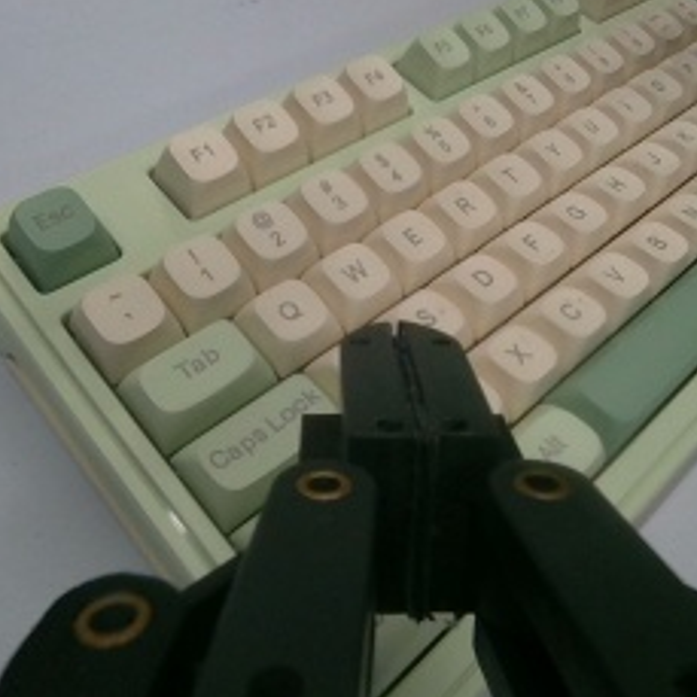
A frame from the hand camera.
In this photo, the way the green space bar must go, left or right, to reach the green Esc key is left.
In image terms, the vertical direction the green space bar must move to reach the keyboard at 598,184 is up.
If the green Esc key were picked up and set down at the keyboard at 598,184, it would have traveled across the image to the right.
The vertical direction in the picture that takes the green space bar to the green Esc key is up.
